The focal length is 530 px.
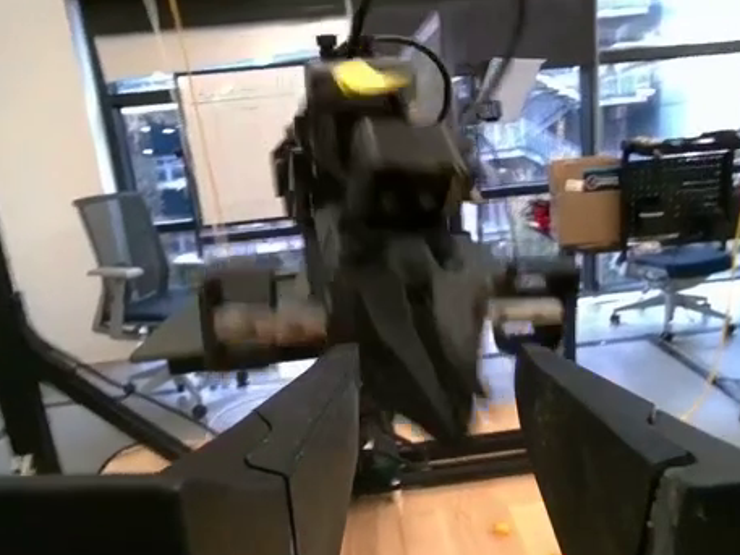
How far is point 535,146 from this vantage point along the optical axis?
138.16 inches

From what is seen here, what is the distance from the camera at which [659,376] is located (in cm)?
261.2

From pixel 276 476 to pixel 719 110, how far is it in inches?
170.30

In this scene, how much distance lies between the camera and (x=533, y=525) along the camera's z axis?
563mm

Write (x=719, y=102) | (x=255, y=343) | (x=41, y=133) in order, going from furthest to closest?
(x=719, y=102)
(x=41, y=133)
(x=255, y=343)

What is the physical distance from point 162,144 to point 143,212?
2.316 feet

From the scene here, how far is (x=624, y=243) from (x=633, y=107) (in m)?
1.790

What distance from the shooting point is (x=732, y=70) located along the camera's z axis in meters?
3.408

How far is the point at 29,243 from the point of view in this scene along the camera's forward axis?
3194mm

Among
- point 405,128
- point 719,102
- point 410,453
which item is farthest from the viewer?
point 719,102

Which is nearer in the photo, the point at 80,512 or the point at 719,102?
the point at 80,512

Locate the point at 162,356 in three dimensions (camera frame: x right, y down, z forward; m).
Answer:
(-0.405, 0.156, 1.046)

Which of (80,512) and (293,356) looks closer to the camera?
(80,512)

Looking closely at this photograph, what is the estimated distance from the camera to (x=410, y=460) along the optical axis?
2.254ft

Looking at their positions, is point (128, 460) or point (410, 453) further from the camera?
point (128, 460)

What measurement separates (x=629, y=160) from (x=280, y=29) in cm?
229.7

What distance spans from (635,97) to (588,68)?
386 millimetres

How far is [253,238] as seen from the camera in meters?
3.263

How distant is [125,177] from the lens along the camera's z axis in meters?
3.499

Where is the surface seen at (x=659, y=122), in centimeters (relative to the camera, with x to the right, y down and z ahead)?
(198.6, -106.4, 347.3)

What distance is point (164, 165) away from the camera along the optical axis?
3501mm

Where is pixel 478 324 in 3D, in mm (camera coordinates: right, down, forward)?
(49, 21, 234)

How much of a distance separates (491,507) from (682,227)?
6.542 feet
